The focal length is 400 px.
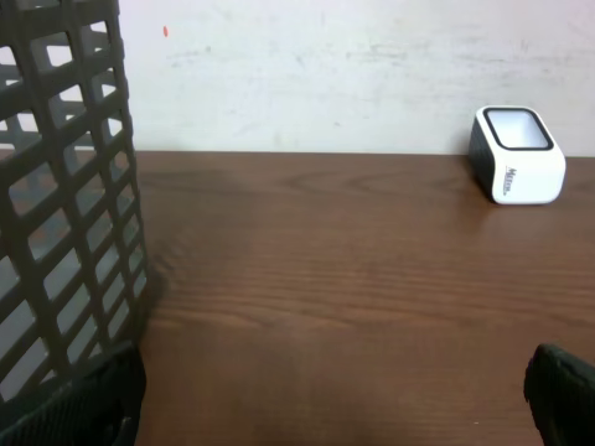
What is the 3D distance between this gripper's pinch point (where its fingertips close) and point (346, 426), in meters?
0.183

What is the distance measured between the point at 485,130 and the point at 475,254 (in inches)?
7.03

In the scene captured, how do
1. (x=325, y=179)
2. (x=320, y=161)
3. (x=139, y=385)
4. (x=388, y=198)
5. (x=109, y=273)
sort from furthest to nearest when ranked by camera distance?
(x=320, y=161) > (x=325, y=179) > (x=388, y=198) > (x=109, y=273) > (x=139, y=385)

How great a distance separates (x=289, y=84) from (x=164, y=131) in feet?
0.658

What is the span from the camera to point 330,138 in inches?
23.79

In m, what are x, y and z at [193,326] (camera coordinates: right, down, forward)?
(-0.081, 0.082, 0.326)

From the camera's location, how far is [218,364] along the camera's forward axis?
0.965 feet

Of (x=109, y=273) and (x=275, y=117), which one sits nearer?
(x=109, y=273)

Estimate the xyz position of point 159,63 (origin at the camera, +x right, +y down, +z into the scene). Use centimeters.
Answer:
(-18.7, -21.8, 56.5)

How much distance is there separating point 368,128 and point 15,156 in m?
0.495

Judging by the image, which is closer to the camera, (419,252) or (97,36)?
(97,36)

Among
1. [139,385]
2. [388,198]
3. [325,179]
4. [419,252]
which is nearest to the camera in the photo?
[139,385]

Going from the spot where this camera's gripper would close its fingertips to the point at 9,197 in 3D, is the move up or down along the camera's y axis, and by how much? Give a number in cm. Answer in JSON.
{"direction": "up", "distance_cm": 4.3}

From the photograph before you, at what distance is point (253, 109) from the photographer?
1.933ft

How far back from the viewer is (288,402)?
0.267 meters

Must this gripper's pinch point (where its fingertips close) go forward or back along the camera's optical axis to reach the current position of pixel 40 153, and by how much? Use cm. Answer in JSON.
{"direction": "forward", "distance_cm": 8.0}

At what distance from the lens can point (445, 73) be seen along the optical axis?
54.5 cm

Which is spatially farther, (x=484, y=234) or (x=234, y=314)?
(x=484, y=234)

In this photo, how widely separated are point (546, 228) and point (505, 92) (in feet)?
0.755

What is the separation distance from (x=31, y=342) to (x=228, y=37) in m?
0.468

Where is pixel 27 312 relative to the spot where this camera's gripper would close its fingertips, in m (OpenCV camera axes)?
(-0.125, 0.006, 0.091)

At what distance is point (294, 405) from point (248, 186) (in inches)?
12.44

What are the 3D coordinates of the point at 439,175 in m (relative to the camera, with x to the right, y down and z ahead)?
(0.198, -0.067, 0.547)

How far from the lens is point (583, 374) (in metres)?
0.070

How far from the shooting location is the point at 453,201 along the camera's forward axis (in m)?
0.486

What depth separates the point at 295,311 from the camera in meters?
0.336

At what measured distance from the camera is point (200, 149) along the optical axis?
0.626 metres
